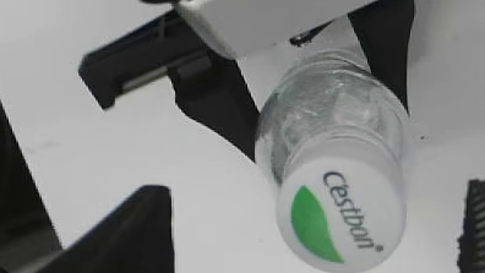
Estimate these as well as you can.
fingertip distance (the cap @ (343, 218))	1.9 cm
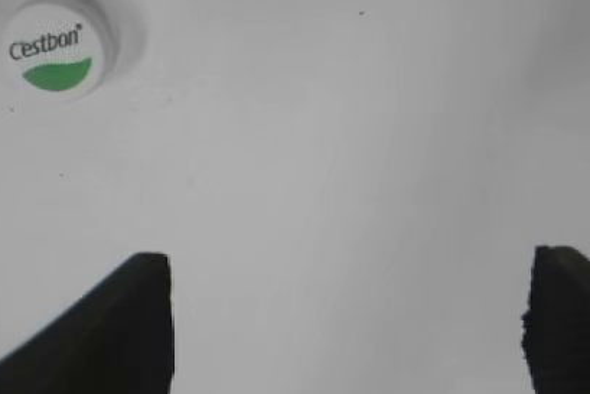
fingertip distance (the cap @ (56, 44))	13.9 cm
